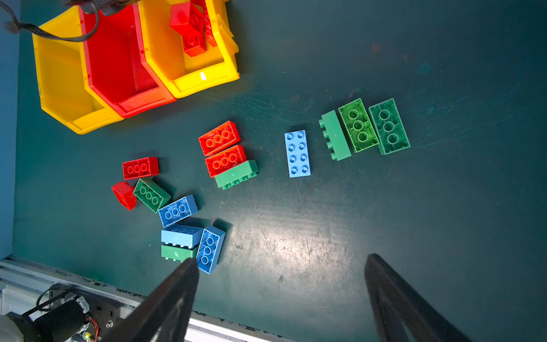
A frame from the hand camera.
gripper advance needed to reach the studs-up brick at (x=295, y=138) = 21 centimeters
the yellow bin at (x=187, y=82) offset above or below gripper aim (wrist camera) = 5 centimeters up
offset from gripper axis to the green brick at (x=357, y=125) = 12 centimeters to the right; 1 centimeter up
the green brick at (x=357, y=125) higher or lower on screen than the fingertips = higher
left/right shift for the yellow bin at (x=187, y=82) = 14 centimeters to the left
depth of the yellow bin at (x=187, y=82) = 31 centimeters
